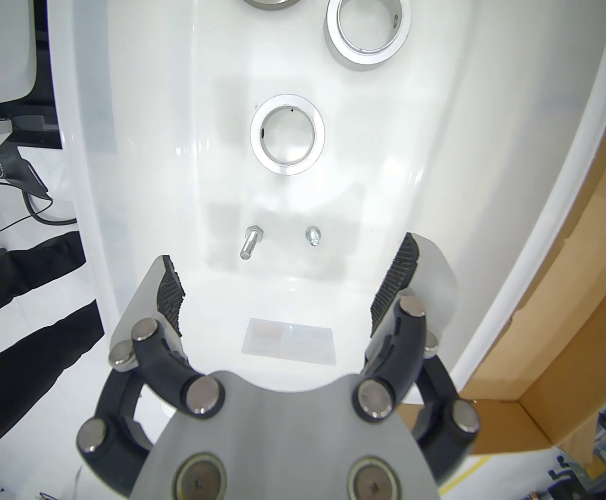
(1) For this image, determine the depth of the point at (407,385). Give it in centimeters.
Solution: 6.3
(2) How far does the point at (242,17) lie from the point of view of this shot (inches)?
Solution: 5.2
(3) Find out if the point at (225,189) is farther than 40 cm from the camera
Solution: no
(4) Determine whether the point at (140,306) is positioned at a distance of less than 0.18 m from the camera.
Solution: yes
